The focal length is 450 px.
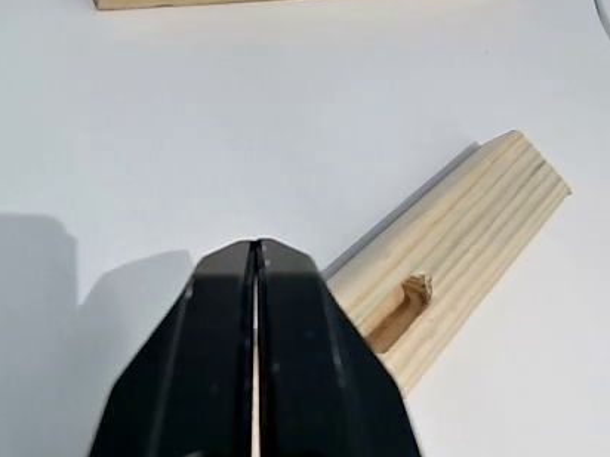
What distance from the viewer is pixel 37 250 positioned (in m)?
0.110

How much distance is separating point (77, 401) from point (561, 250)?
0.208 m

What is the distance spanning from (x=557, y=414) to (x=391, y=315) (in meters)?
0.095

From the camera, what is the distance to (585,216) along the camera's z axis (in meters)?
0.237

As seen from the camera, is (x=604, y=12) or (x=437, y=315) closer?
(x=437, y=315)

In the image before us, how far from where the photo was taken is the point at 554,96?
10.10 inches

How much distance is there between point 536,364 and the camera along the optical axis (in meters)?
0.189

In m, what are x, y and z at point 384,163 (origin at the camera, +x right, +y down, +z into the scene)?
(0.031, -0.026, 0.180)

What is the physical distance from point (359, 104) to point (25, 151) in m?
0.122

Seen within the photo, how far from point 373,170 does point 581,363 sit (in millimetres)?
121

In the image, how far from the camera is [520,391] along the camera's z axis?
180mm

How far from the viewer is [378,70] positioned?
0.637 ft

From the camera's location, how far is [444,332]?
5.71 inches

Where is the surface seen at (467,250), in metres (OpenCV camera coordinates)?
(0.054, 0.007, 0.159)

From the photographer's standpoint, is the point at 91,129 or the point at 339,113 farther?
the point at 339,113

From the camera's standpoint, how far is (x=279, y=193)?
0.498ft

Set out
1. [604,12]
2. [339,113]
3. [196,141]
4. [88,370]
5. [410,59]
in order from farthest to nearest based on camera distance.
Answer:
[604,12] > [410,59] > [339,113] > [196,141] > [88,370]

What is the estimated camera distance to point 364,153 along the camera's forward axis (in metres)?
0.177

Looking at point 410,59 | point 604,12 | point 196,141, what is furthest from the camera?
point 604,12

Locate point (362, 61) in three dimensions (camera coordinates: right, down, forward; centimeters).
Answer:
(2.3, -7.0, 19.1)

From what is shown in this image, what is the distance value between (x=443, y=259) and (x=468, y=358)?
0.146 ft

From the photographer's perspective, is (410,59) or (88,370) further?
(410,59)

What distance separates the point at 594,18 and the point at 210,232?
0.308 meters
